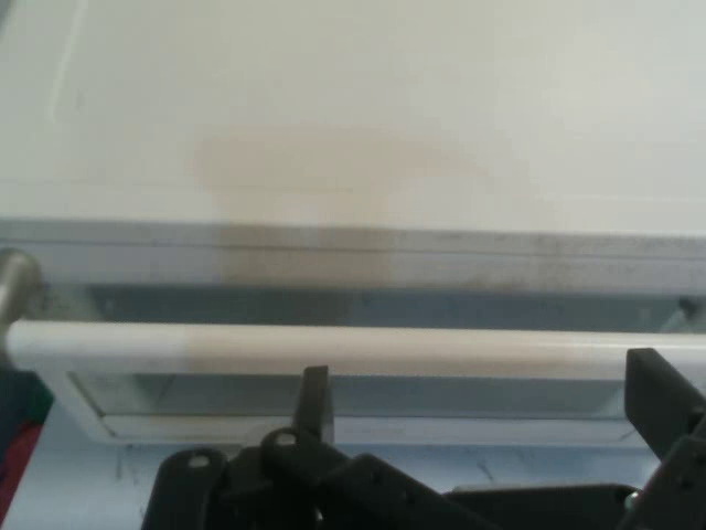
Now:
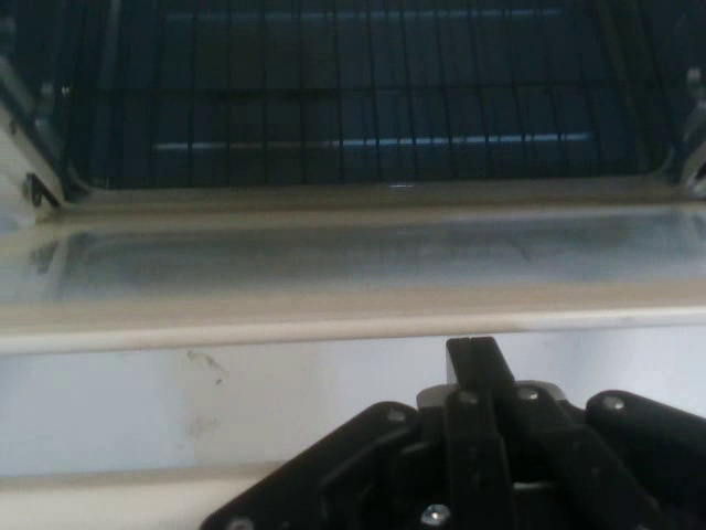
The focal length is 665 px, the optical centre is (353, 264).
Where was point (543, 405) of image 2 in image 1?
on the gripper
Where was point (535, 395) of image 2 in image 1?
on the gripper
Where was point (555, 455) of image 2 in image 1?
on the gripper
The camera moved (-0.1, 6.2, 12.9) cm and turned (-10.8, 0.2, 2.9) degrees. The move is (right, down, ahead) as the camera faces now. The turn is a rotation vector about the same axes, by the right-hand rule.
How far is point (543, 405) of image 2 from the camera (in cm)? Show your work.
In image 1: it moves with the camera, so can't triangulate
Depth by eye ≈ 13.2 cm
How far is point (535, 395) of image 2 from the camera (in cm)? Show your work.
In image 1: it moves with the camera, so can't triangulate
Depth by eye ≈ 13.6 cm
